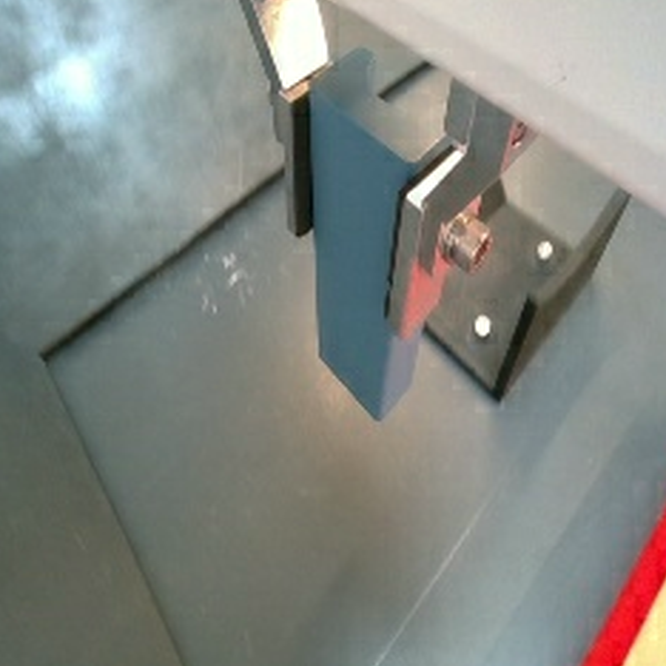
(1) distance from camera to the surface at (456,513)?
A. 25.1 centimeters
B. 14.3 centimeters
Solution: A
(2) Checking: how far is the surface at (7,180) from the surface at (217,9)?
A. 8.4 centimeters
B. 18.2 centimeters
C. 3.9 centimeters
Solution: B
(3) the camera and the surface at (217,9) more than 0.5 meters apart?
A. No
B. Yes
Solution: A
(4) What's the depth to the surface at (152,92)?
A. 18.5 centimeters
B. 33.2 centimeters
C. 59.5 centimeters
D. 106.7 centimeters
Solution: B
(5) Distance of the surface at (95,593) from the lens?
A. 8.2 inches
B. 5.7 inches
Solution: A
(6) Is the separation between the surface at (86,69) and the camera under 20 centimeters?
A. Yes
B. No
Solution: B
